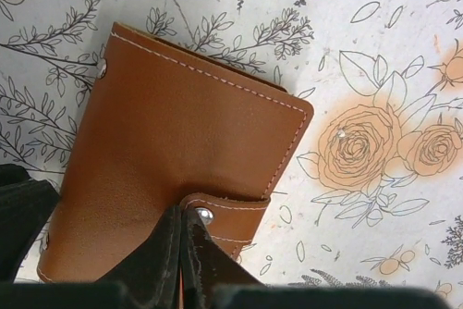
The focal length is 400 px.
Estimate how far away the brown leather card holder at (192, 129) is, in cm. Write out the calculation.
Real span ≈ 7.7 cm
Edge pixels: (72, 148), (262, 215)
Apparent span = √((262 - 72)² + (215 - 148)²) = 201 px
Depth = focal length · real span / apparent span = 400 · 7.7 / 201 = 15.3 cm
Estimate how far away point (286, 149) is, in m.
0.15
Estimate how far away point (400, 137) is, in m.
0.18
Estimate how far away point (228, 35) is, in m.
0.15
